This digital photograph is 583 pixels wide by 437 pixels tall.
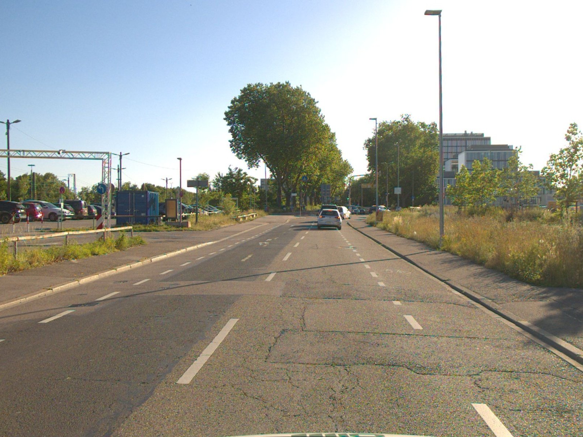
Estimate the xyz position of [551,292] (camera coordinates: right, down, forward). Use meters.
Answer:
(4.62, 1.26, 10.35)

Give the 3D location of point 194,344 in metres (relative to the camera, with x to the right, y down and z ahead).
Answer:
(-1.06, 1.32, 6.48)

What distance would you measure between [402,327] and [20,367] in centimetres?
440

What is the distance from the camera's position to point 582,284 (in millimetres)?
11183

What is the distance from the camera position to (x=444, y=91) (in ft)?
72.6

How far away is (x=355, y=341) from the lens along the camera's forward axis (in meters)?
6.71

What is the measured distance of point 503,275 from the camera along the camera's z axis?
12870 mm

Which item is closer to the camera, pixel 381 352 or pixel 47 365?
pixel 47 365

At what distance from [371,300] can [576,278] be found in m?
4.67

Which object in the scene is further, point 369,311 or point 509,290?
point 509,290

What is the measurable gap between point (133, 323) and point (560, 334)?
17.7 ft

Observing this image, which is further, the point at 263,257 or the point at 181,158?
the point at 181,158

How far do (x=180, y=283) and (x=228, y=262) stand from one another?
167 inches

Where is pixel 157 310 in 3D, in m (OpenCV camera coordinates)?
(-1.96, 1.28, 8.66)

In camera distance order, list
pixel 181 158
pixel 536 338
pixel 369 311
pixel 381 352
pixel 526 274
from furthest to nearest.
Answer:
pixel 181 158, pixel 526 274, pixel 369 311, pixel 536 338, pixel 381 352

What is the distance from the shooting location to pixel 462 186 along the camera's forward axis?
59810 millimetres

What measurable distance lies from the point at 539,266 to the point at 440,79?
439 inches

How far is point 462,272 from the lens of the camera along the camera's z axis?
13.7 metres

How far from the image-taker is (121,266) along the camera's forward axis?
51.4 ft

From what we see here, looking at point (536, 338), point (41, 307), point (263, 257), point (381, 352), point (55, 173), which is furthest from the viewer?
point (55, 173)

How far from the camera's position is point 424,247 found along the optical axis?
823 inches

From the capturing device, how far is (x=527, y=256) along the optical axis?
13.6m

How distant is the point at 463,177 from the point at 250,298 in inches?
2171
